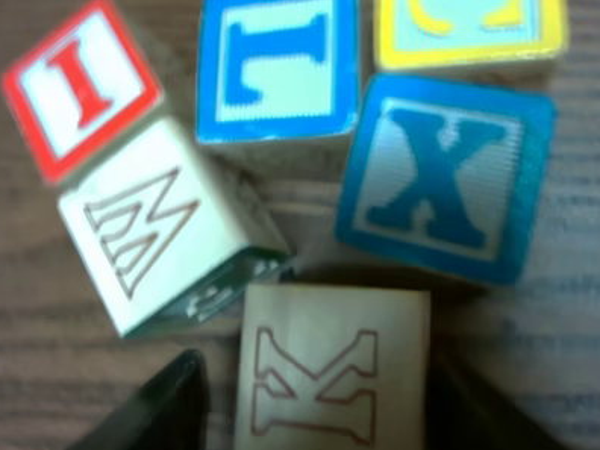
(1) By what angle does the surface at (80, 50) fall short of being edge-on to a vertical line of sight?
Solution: 87°.
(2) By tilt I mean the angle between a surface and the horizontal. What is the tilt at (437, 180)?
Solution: 1°.
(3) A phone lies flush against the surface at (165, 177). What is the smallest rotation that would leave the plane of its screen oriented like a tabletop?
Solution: 1°.
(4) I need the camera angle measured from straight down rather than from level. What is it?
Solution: 18°.
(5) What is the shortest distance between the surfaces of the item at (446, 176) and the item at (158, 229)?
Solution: 1.5 centimetres.
